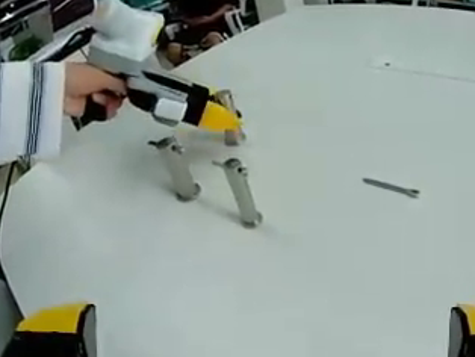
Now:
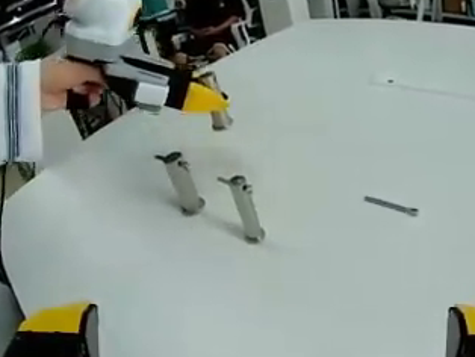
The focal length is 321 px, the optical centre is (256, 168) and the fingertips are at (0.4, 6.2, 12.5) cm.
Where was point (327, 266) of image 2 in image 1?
[326, 251]
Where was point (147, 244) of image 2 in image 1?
[143, 232]
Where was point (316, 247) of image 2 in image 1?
[315, 231]
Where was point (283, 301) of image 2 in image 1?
[282, 288]
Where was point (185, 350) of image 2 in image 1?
[183, 340]
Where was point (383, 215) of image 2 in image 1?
[382, 197]
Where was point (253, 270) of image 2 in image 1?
[251, 257]
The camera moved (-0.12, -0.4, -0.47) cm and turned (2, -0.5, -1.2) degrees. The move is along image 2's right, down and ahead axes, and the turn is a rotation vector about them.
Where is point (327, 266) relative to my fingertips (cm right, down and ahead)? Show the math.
In image 1: (326, 251)
Lens distortion: small
Without the rotation = (326, 251) rotated by (-2, 0.5, 1.2) degrees = (328, 265)
Parallax in x = 328 - 327 = 1 px, too small to triangulate
Estimated depth: about 23.7 cm
Right of the camera: about 5.5 cm
Down from the camera: about 7.6 cm
Offset = (right, down, depth) - fingertips = (5.5, 7.6, 23.7) - (0.4, 6.2, 12.5) = (5.1, 1.4, 11.2) cm
Between the fingers? no
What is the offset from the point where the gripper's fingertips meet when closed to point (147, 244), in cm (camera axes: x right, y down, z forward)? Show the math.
In image 1: (143, 232)
Lens distortion: small
Without the rotation = (143, 232) rotated by (-2, 0.5, 1.2) degrees = (144, 241)
Parallax in x = 144 - 147 = -3 px, too small to triangulate
Estimated depth: about 30.0 cm
Right of the camera: about -10.8 cm
Down from the camera: about 7.5 cm
Offset = (right, down, depth) - fingertips = (-10.8, 7.5, 30.0) - (0.4, 6.2, 12.5) = (-11.2, 1.3, 17.5) cm
Between the fingers? no
